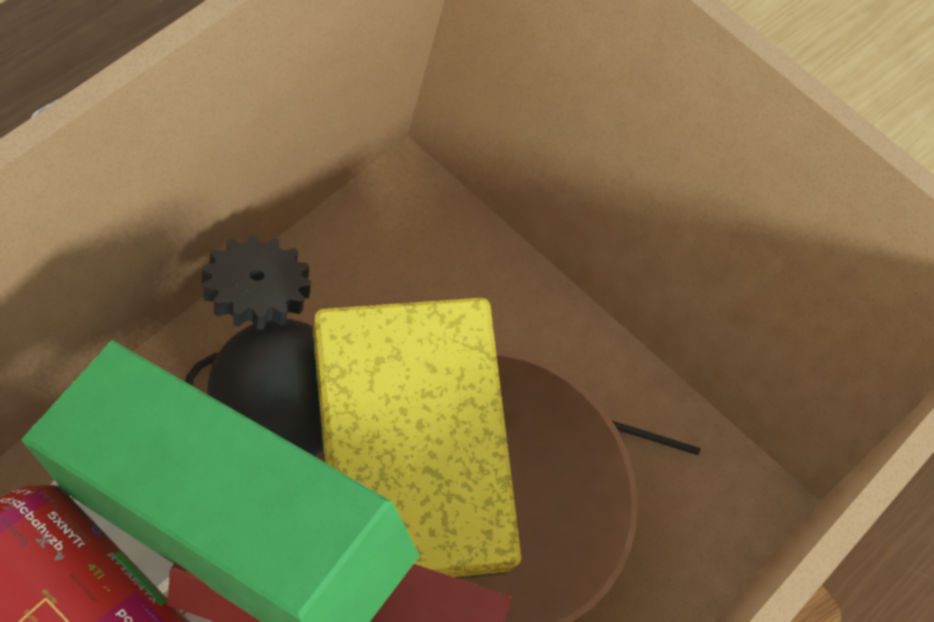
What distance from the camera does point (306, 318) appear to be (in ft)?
2.566

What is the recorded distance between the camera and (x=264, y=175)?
0.728 metres

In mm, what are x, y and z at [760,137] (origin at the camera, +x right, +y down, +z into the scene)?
(119, -71, 656)

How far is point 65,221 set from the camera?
60.6 centimetres

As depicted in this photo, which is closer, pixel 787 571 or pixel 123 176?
pixel 787 571

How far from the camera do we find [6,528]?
529 mm

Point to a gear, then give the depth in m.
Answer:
[256, 282], 0.692 m

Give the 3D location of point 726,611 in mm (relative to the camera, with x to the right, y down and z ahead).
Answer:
(116, 135, 723)

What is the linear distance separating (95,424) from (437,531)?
0.158 m

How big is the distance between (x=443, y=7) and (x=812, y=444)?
27.0 cm

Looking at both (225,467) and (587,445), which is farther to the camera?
(587,445)

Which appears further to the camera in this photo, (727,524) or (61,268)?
(727,524)

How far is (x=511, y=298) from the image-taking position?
809 mm

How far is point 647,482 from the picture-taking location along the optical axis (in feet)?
2.541

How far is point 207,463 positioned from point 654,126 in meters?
0.275

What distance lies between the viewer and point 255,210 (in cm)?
75.0

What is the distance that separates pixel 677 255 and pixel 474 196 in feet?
0.438

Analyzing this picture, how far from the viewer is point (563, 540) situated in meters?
0.740
